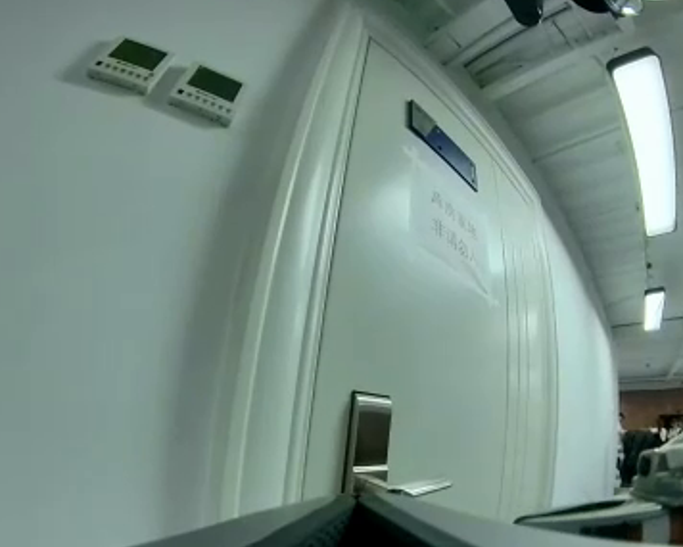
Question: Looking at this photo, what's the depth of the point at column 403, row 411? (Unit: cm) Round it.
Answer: 41 centimetres

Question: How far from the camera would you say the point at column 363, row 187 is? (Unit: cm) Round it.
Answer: 48 centimetres

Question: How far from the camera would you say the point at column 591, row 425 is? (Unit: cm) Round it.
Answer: 137 centimetres

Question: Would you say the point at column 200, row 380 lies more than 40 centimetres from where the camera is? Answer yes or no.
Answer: no

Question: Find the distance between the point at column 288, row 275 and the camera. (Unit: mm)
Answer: 331 millimetres

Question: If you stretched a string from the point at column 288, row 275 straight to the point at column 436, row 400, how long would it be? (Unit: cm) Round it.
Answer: 34 centimetres

